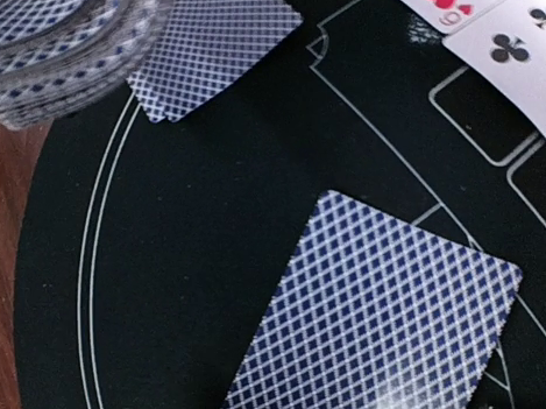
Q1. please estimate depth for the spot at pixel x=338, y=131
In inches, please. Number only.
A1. 4.8

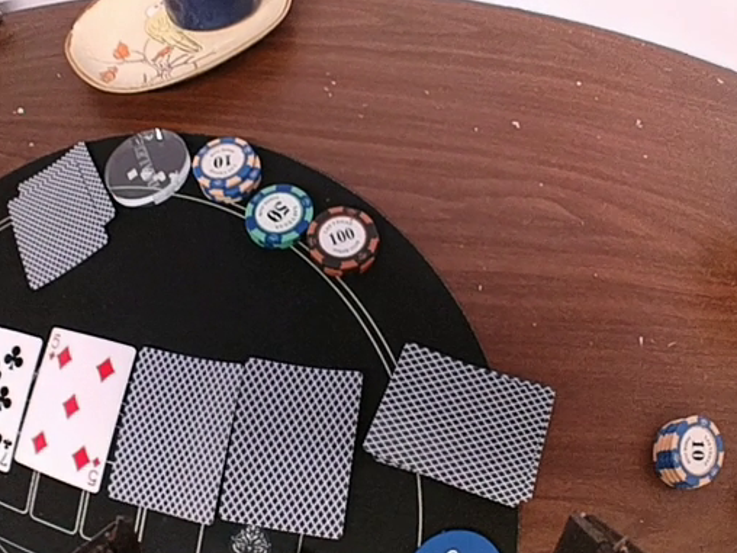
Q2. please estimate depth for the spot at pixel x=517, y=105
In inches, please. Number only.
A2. 13.5

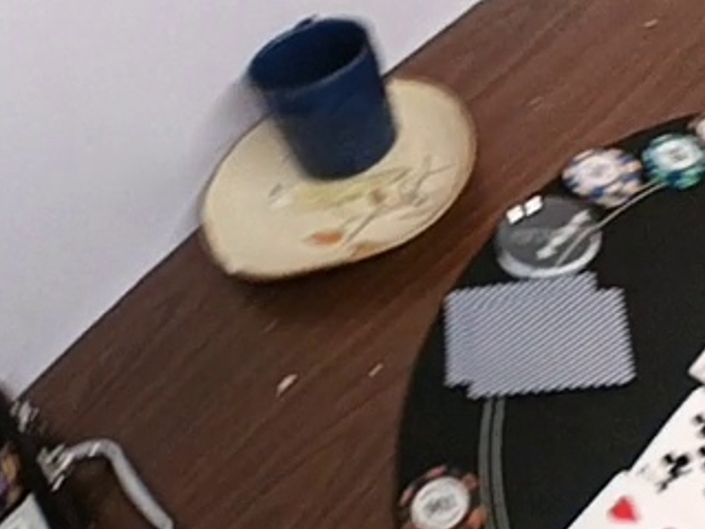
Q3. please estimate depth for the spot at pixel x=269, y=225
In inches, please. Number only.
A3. 20.3

